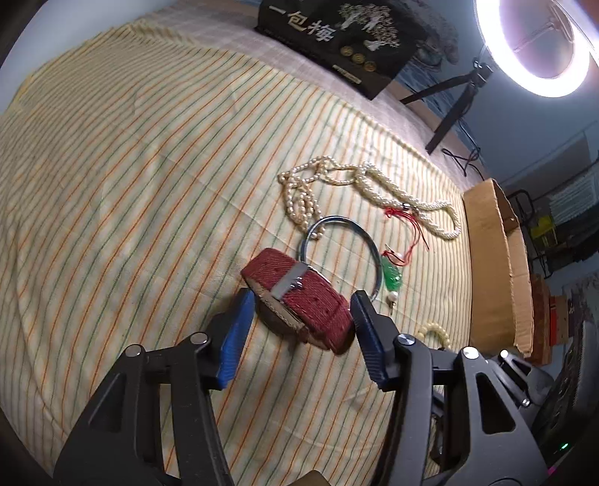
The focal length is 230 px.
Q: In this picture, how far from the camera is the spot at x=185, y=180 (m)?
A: 0.132 m
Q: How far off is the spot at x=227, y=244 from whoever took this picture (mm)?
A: 132 mm
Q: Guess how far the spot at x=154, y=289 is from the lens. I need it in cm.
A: 10.5 cm
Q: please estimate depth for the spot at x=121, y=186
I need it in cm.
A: 11.1 cm
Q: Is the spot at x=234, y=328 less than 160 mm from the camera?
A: Yes
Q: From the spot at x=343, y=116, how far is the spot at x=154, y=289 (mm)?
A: 245 mm
